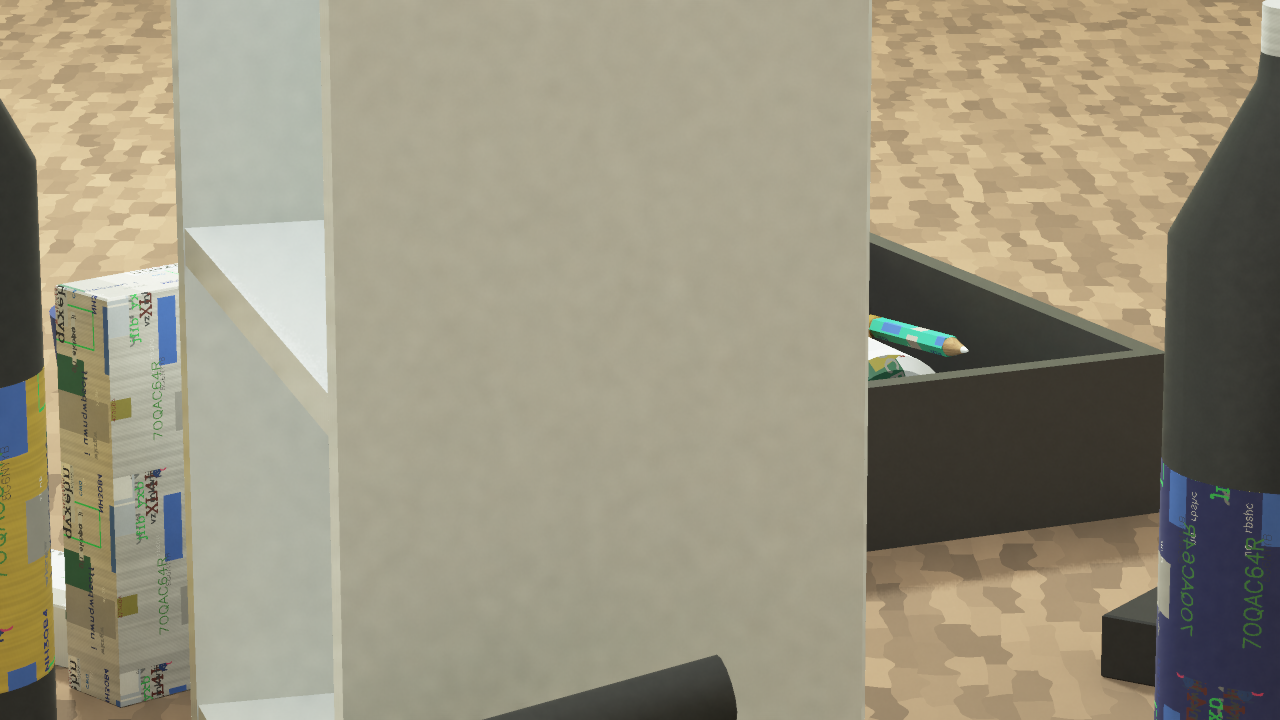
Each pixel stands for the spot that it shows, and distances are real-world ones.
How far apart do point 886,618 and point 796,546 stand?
414 mm

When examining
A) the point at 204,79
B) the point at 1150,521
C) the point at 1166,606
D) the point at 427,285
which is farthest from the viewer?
the point at 1150,521

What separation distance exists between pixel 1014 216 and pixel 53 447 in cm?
74.8

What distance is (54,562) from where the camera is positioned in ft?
5.83

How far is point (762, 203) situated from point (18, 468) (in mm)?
348

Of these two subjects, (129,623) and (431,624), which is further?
(129,623)

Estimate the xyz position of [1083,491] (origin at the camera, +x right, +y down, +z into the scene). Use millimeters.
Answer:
(201, 60, 1923)

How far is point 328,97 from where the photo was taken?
1.30 metres

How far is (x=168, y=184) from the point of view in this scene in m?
2.69

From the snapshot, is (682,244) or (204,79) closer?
(682,244)

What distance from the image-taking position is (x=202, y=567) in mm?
1618

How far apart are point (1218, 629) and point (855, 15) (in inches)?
9.68

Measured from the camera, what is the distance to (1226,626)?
4.631 ft

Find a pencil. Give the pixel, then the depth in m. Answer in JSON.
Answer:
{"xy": [915, 337], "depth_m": 2.031}

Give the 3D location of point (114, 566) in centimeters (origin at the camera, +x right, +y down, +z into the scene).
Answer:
(-20.5, 8.1, 165.7)

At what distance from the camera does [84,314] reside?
164.4 centimetres

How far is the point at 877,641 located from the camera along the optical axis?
1.75 meters

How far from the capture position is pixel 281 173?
1.59 meters
